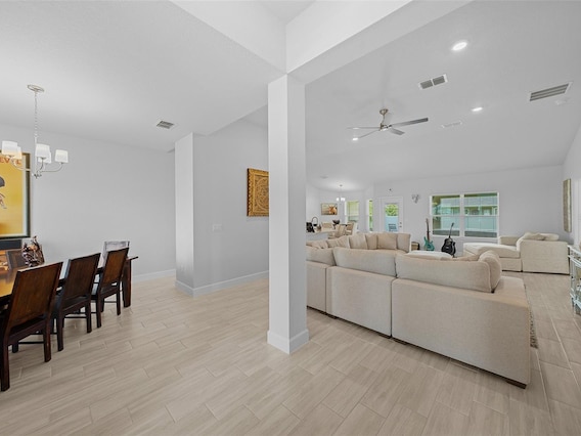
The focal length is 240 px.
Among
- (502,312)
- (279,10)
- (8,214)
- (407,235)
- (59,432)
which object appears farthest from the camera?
(407,235)

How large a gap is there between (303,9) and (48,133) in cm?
443

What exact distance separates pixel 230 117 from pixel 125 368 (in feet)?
10.1

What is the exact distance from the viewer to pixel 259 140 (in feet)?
16.5

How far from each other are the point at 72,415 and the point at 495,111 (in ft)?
21.5

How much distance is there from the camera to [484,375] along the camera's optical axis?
6.41 ft

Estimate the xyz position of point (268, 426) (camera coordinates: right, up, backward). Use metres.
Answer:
(-0.14, -1.28, -1.49)

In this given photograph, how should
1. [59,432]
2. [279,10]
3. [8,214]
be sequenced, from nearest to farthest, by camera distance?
1. [59,432]
2. [279,10]
3. [8,214]

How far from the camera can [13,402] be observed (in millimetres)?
1665

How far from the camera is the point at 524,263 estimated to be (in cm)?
540

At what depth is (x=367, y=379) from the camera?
1.91 meters

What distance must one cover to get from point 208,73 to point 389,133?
14.7 ft

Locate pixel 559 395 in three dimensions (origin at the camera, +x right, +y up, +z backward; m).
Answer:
(1.89, -1.25, -1.73)

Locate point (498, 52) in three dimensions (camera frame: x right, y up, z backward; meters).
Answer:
(2.22, 1.77, -2.62)

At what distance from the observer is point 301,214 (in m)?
2.45

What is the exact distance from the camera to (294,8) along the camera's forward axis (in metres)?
2.18

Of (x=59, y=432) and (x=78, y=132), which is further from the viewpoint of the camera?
(x=78, y=132)

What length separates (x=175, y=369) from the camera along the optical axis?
2040mm

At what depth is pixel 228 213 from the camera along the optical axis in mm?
4481

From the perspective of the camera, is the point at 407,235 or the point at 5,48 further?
the point at 407,235

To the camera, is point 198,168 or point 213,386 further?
point 198,168

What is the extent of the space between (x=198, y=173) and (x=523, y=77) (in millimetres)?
4732

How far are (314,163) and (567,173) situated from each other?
6317 millimetres
